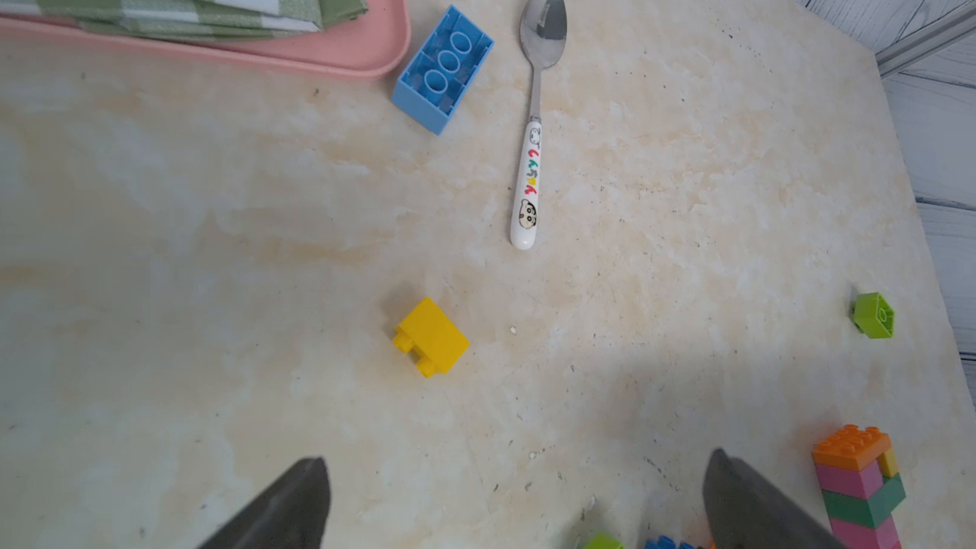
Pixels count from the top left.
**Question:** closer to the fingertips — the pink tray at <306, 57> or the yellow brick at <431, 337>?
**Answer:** the yellow brick

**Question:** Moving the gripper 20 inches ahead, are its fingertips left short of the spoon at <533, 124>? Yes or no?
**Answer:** no

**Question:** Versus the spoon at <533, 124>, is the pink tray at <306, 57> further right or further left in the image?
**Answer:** left

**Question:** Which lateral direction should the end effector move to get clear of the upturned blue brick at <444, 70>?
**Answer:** right

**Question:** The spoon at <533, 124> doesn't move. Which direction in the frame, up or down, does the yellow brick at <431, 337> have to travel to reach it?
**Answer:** up

